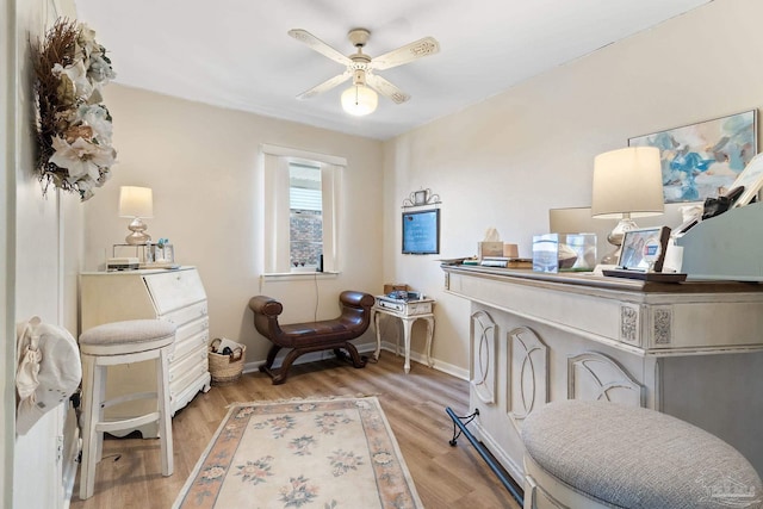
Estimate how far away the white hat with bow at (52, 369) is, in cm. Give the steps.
Opposite edges: (26, 320), (26, 434)
Actual size ≈ 26.0 cm
Size in pixels = 434 - 320 = 114 px
Focal length ≈ 340 px
Distance from the camera = focal length × actual size / size in pixels = 340 × 26.0 / 114 = 77.5 cm
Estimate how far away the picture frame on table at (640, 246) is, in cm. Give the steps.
Opposite edges: (620, 249), (667, 248)
Actual size ≈ 14.2 cm
Size in pixels = √((667 - 620)² + (249 - 248)²) = 47 px
Distance from the camera = focal length × actual size / size in pixels = 340 × 14.2 / 47 = 102.7 cm
